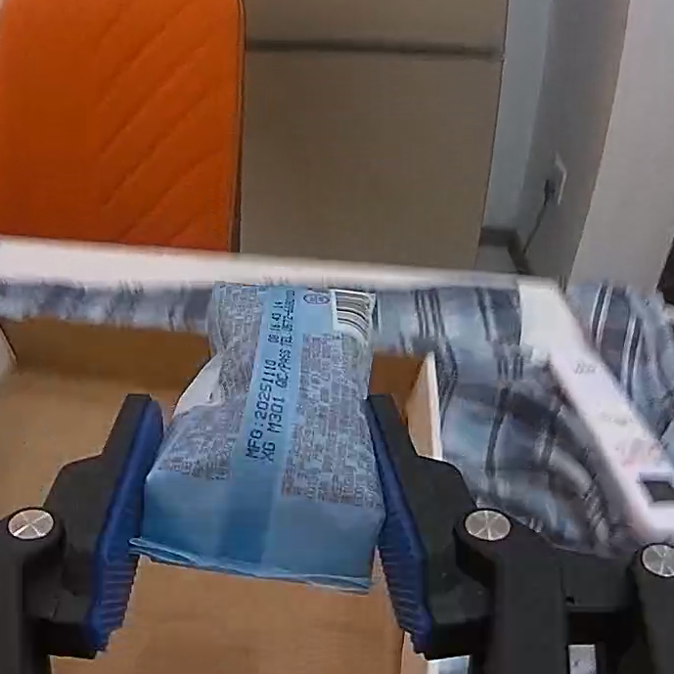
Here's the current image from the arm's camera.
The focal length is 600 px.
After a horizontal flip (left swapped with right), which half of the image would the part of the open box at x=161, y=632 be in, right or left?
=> right
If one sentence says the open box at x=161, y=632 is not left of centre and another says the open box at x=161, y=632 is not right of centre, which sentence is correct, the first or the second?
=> the second
